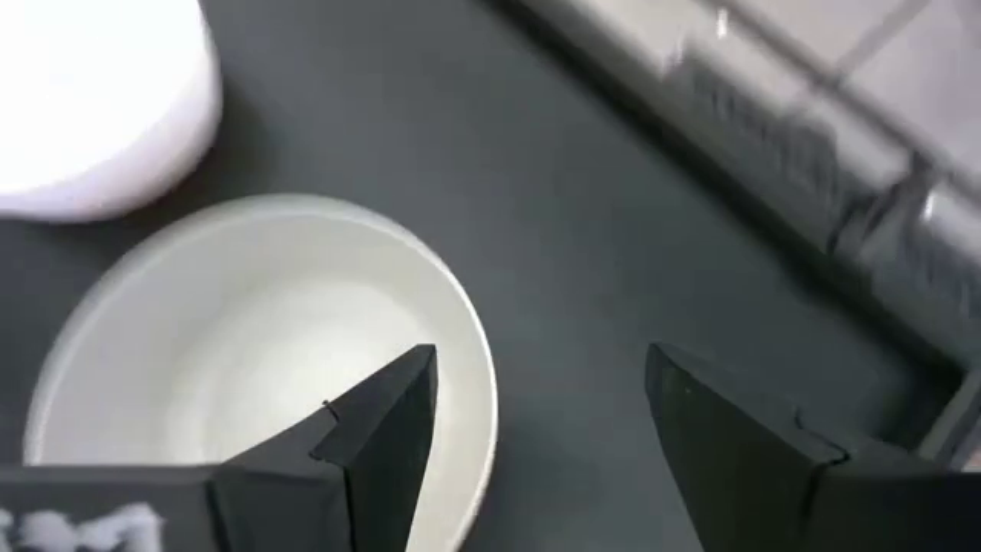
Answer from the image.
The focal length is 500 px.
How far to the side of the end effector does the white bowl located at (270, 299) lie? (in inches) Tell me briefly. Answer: Something like 4.5in to the left.
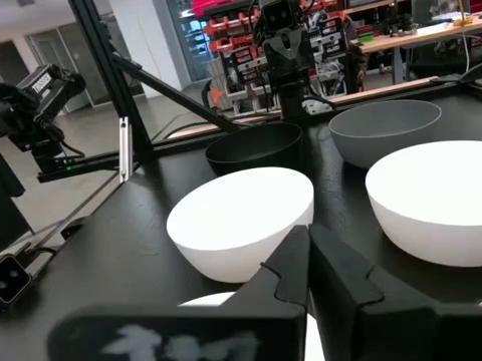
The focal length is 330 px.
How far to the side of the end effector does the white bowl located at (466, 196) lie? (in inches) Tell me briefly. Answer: Something like 7.6in to the right.
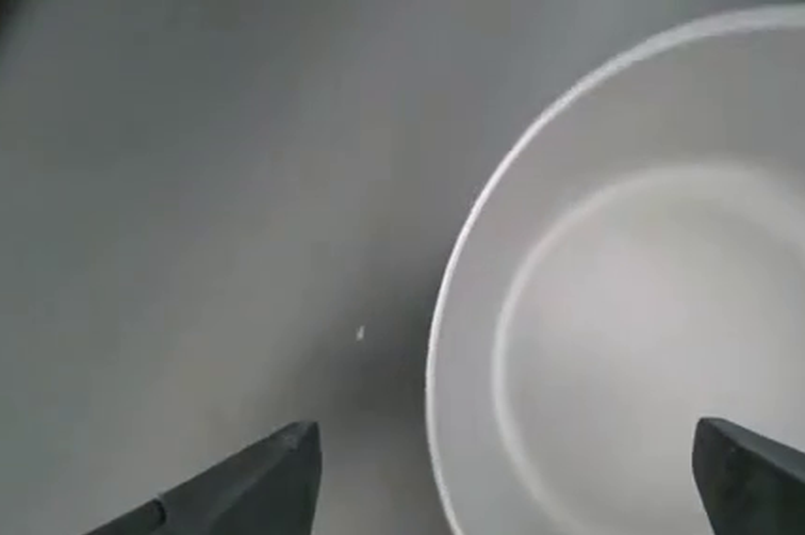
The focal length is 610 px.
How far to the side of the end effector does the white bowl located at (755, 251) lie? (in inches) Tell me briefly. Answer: Something like 3.5in to the right.
